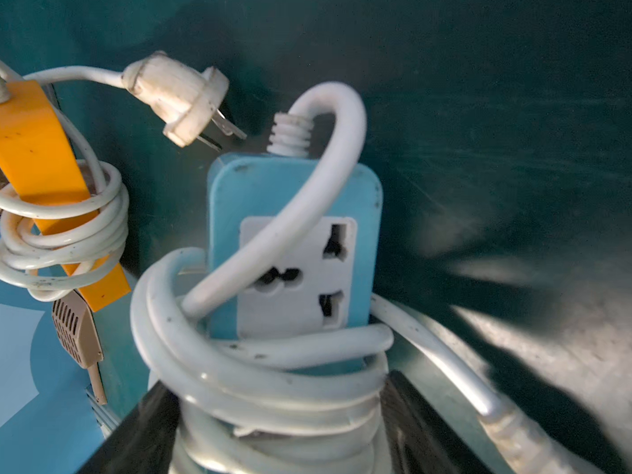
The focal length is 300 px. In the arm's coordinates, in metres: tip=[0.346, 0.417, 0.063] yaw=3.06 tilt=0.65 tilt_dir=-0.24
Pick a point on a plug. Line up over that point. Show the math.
Plug: at (184, 93)
Where the gripper would land: (276, 398)
Error right in the image ≈ -0.063 m
Error up in the image ≈ 0.085 m
Image right, in the arm's axes = (cos(yaw), sin(yaw)) = (cos(3.06), sin(3.06)) = (-0.997, 0.082)
Image up, in the arm's axes = (-sin(yaw), cos(yaw)) = (-0.082, -0.997)
Move = error right × image right + error up × image up = -0.063 × (-0.997, 0.082) + 0.085 × (-0.082, -0.997) = (0.056, -0.090) m
New position = tip + move = (0.346, 0.417) + (0.056, -0.090) = (0.402, 0.327) m
Length of the move = √(0.056² + (-0.090)²) = 0.106 m
Lined up already (within 0.02 m)? 0.106 ≥ 0.02, so no
